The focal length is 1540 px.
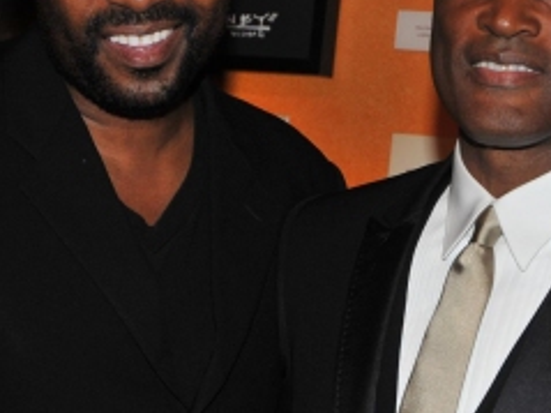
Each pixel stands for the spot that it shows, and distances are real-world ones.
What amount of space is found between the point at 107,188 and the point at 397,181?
42 centimetres

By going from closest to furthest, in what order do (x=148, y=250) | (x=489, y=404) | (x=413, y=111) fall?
(x=489, y=404), (x=148, y=250), (x=413, y=111)

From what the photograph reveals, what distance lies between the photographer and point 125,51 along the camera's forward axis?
2.15 m

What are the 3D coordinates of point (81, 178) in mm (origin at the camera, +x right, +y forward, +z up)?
(-265, 2149, 39)

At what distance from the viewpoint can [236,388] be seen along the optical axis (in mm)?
2192

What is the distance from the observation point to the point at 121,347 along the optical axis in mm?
2091

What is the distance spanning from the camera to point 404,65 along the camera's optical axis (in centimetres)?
316

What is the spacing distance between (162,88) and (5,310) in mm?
377

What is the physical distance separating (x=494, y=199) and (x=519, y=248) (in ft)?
0.29

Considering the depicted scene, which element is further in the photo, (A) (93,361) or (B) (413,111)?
(B) (413,111)

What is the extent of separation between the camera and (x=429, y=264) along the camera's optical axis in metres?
2.06

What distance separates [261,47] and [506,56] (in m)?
1.33

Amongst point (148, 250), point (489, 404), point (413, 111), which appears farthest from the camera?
point (413, 111)

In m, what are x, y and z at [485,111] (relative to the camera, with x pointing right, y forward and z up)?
(0.27, 1.98, 0.12)

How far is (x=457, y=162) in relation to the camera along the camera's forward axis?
2114 millimetres

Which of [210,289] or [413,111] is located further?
[413,111]

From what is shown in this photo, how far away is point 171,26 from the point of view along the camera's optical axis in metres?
2.16

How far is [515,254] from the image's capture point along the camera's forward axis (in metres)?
1.98

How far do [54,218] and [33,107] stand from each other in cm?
18

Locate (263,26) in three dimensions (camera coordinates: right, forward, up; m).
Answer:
(-0.02, 3.23, 0.38)

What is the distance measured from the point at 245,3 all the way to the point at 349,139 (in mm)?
362

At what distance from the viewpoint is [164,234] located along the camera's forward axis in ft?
7.26

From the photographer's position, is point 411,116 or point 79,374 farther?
point 411,116
